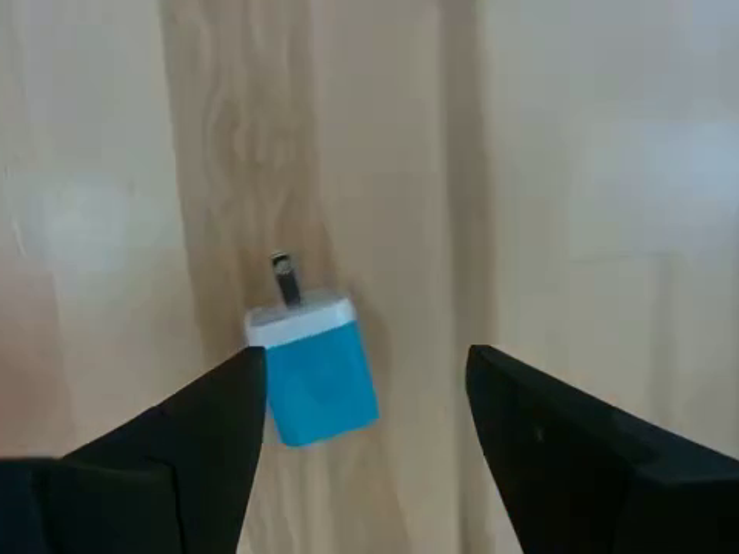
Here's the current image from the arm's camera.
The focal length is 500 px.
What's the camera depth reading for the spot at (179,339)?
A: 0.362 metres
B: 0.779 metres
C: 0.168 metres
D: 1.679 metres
C: 0.168 metres
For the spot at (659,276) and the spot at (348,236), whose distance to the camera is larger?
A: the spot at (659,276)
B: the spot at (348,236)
A: the spot at (659,276)
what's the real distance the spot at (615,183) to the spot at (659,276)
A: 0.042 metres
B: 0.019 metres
A: 0.042 metres
